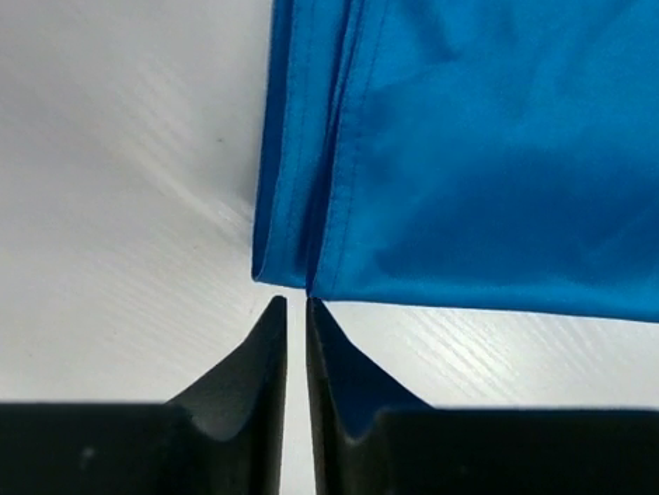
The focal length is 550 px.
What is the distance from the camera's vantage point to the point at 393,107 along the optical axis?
153mm

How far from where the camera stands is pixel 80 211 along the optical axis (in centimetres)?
16.2

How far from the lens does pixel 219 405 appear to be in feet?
0.258

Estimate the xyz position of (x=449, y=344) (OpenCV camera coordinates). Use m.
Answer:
(0.045, 0.037, 0.212)

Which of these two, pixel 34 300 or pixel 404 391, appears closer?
pixel 404 391

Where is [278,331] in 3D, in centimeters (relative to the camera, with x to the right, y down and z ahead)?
(-1.1, 1.8, 12.0)

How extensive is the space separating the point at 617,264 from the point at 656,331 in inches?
2.06

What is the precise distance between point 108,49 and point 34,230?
0.204ft

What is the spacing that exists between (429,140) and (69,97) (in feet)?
0.327

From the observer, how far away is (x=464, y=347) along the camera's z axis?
0.214 meters

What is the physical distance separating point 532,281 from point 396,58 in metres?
0.091

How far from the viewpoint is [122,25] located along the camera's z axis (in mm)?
135

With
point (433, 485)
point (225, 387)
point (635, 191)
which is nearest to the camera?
point (433, 485)

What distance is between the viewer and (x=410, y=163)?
0.531 feet

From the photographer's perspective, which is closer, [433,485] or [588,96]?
[433,485]

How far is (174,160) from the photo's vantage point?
0.156 metres

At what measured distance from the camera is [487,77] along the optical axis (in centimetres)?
15.2

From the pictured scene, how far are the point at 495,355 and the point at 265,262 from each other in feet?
0.336

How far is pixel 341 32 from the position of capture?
5.55 inches

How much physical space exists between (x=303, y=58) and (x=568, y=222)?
99mm

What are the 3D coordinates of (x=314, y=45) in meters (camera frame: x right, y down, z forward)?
(-0.004, -0.052, 0.142)

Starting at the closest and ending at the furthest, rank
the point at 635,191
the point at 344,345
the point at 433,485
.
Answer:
the point at 433,485 → the point at 344,345 → the point at 635,191

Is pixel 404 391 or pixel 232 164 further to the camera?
pixel 232 164
